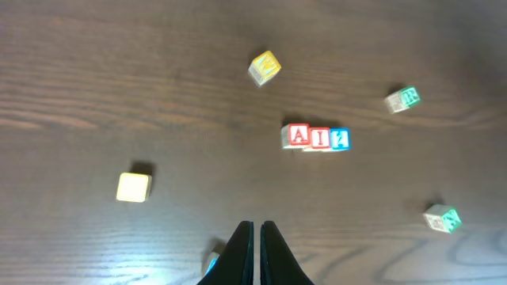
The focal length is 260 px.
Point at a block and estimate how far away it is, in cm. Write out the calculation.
Location: (264, 67)
Opposite edges: (252, 76), (276, 59)
Apparent size = √((276 − 252)² + (76 − 59)²) = 29 px
Physical size ≈ 4.0 cm
Distance from the camera = focal length × physical size ÷ apparent size = 260 × 4.0 ÷ 29 = 35.9 cm
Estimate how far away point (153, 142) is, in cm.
32.9
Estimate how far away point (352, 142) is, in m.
0.396
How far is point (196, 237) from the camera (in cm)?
32.8
